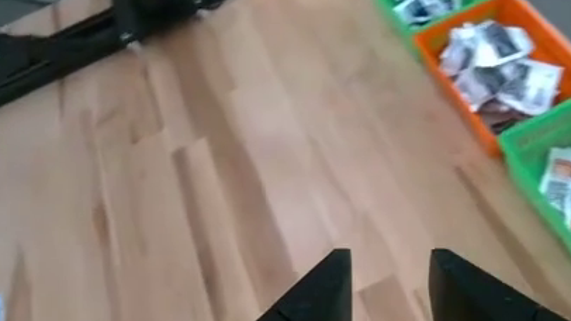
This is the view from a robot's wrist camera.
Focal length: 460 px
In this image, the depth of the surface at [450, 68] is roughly 43.5 centimeters.
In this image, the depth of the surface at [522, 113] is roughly 39.3 centimeters.
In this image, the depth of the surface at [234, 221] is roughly 47.8 centimeters.
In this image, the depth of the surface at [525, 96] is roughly 38.9 centimeters.
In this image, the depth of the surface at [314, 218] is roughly 44.8 centimeters.
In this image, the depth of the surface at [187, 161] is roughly 54.2 centimeters.
